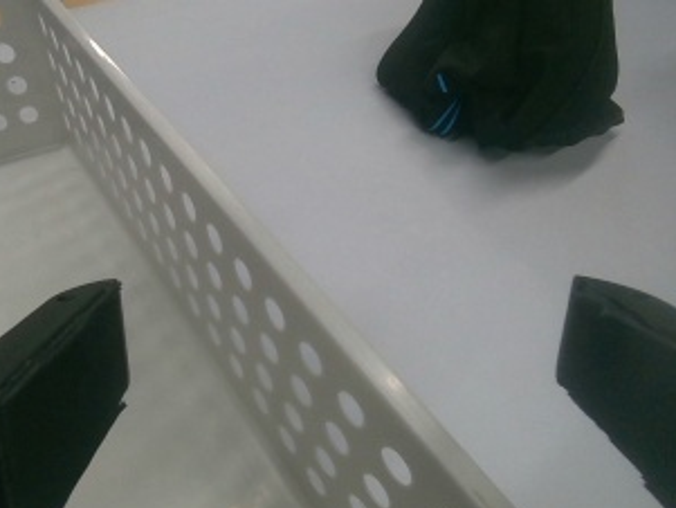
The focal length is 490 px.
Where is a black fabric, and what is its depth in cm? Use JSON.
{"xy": [499, 66], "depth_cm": 24.6}
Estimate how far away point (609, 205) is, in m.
0.268
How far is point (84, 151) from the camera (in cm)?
24.3
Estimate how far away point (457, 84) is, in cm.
26.3
